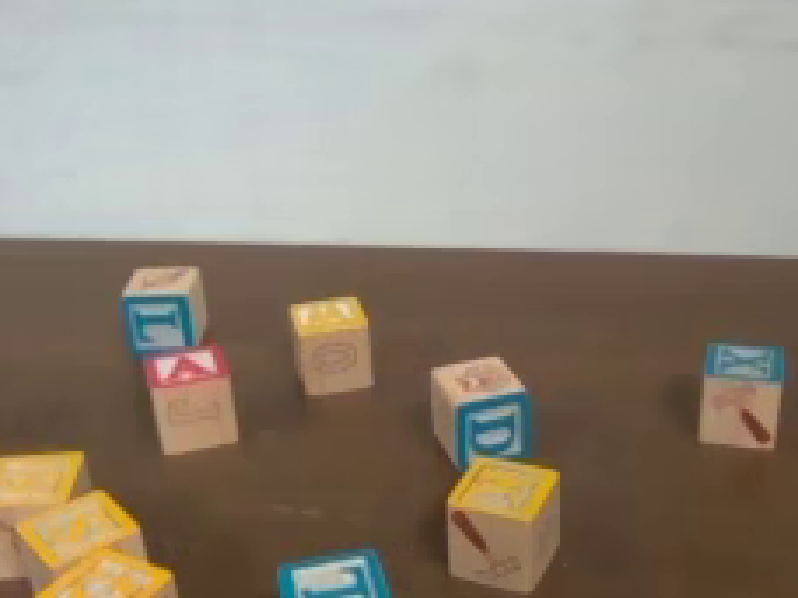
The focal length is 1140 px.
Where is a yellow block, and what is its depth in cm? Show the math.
Position in the image: (505, 487)
Edges: (459, 481), (552, 496)
Apparent size = sqrt((552 - 459)^2 + (496 - 481)^2) = 94 px
True size ≈ 3.2 cm
Distance from the camera = focal length * true size / apparent size = 1140 * 3.2 / 94 = 38.8 cm
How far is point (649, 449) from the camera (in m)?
0.464
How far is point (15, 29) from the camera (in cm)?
60.7
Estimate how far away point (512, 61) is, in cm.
59.4
